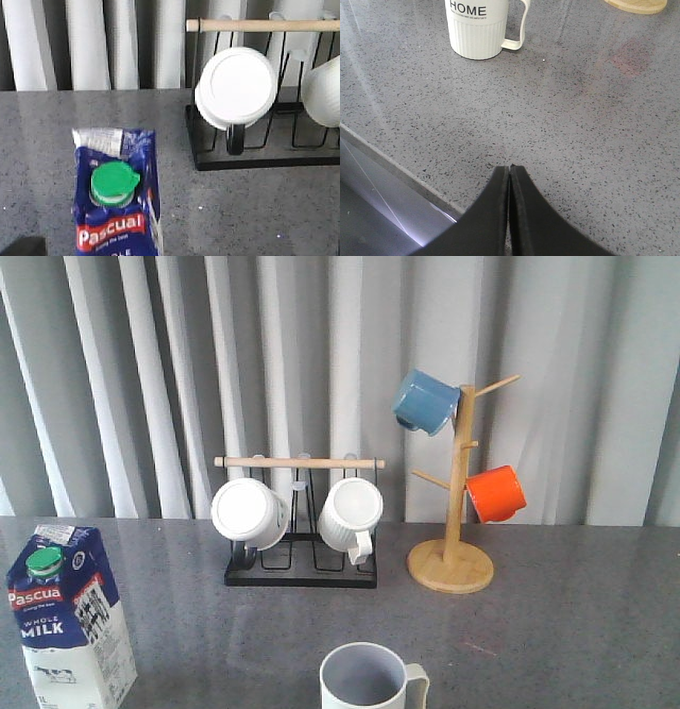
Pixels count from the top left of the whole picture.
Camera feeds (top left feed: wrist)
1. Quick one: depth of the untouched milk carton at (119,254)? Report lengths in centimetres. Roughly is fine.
40 cm
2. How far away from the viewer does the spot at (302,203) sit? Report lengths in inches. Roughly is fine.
25 in
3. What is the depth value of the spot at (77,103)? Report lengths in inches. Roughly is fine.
31 in
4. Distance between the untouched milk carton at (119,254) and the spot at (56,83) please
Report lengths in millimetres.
486 mm
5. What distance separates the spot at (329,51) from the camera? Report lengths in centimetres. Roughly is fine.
66 cm
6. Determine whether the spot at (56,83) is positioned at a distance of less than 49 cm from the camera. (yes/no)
no
